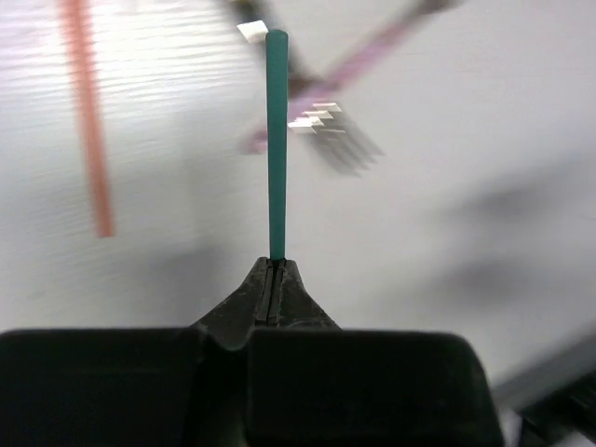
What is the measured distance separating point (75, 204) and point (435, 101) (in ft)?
0.799

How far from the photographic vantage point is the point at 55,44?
0.165 m

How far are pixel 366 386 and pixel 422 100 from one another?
0.267 meters

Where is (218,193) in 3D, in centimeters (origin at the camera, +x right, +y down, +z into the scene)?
(-4.3, -2.0, 21.5)

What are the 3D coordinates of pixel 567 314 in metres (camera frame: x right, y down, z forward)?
(0.323, 0.102, 0.422)

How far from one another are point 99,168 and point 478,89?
0.893 ft

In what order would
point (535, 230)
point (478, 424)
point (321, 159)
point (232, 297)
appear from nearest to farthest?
point (478, 424) → point (232, 297) → point (321, 159) → point (535, 230)

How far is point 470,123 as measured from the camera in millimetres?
286

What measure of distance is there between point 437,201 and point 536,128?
125mm

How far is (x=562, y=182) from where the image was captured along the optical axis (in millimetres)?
356

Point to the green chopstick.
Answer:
[277,139]

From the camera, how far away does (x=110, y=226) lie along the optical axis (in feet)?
0.636

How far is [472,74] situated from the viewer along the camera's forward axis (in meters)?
0.275

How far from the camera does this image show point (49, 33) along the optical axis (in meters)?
0.164

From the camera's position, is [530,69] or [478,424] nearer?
[478,424]

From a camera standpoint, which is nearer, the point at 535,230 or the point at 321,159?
the point at 321,159

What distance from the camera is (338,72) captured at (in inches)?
8.97

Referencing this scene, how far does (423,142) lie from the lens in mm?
270
